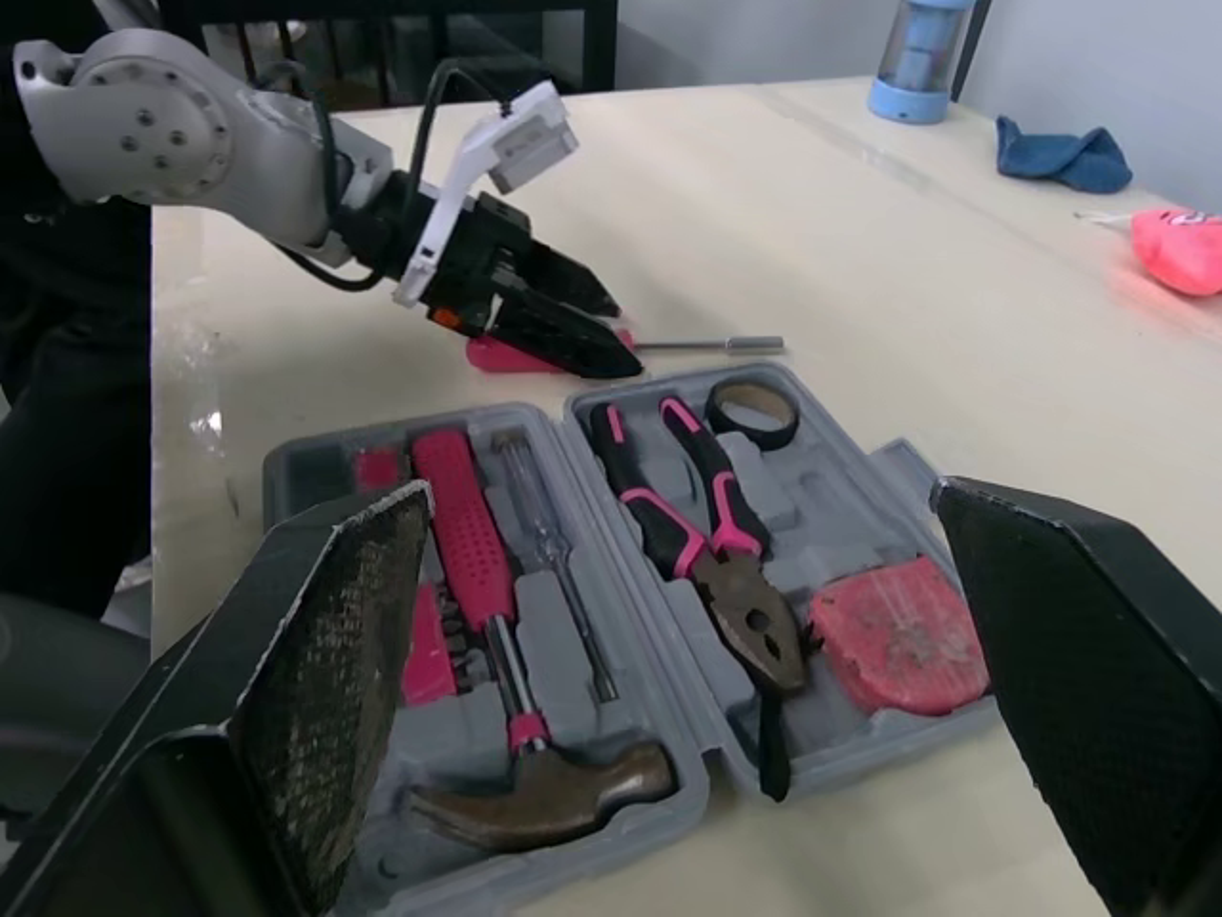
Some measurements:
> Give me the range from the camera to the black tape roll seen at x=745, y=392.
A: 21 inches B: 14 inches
B
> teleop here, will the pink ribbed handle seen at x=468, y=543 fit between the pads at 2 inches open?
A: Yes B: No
A
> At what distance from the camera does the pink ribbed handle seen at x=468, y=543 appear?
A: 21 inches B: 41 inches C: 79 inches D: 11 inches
D
